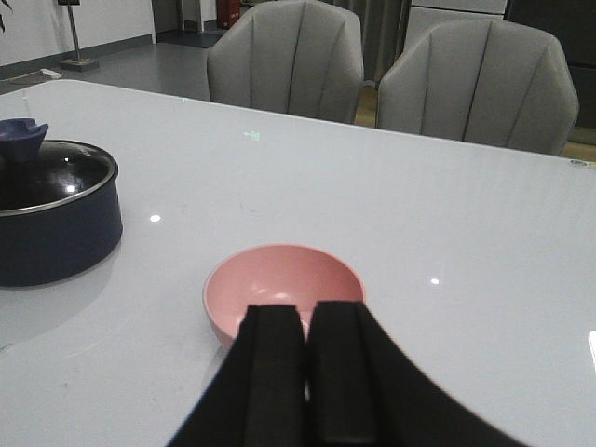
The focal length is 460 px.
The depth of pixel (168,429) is 33.1 cm.
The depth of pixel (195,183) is 66.6 cm.
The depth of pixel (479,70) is 122.5 cm.
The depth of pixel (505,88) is 118.9 cm.
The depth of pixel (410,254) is 53.7 cm.
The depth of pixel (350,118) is 128.2 cm.
